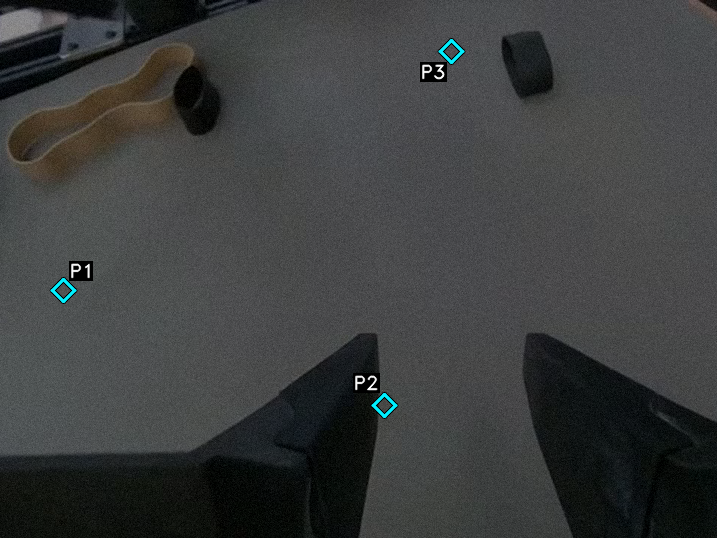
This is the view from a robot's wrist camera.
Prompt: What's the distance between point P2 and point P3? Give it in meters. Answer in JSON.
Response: {"result_m": 0.248}

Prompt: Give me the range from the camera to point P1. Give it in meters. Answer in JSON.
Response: {"result_m": 0.274}

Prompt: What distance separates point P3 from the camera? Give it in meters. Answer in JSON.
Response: {"result_m": 0.326}

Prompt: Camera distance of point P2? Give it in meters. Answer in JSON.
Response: {"result_m": 0.196}

